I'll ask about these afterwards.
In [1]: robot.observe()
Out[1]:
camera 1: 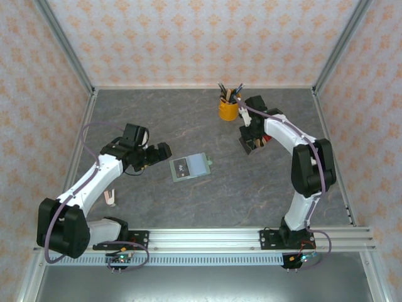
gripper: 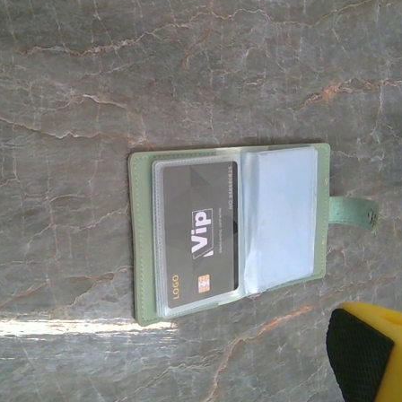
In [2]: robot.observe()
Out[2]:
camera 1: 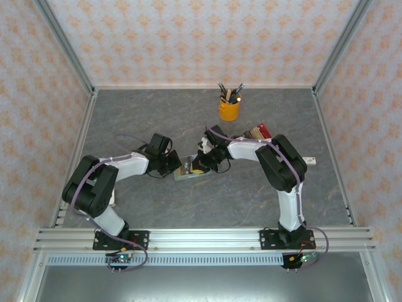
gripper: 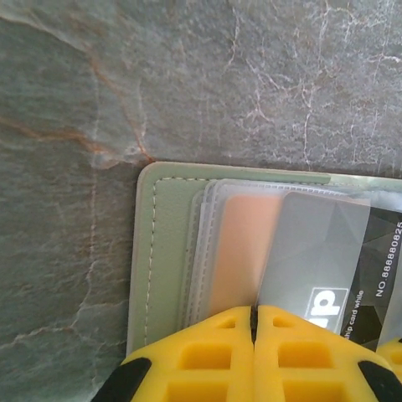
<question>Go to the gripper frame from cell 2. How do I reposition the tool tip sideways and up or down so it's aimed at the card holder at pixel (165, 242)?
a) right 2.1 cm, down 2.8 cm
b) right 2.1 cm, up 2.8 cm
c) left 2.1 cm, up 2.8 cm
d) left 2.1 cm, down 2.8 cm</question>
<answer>c</answer>
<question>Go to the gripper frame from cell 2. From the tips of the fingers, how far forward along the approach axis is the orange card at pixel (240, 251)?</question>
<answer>0.7 cm.</answer>
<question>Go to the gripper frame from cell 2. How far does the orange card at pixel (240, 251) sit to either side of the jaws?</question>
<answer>Left 0.4 cm.</answer>
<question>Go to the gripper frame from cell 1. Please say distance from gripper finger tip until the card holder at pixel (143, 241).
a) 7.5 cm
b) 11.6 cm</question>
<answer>b</answer>
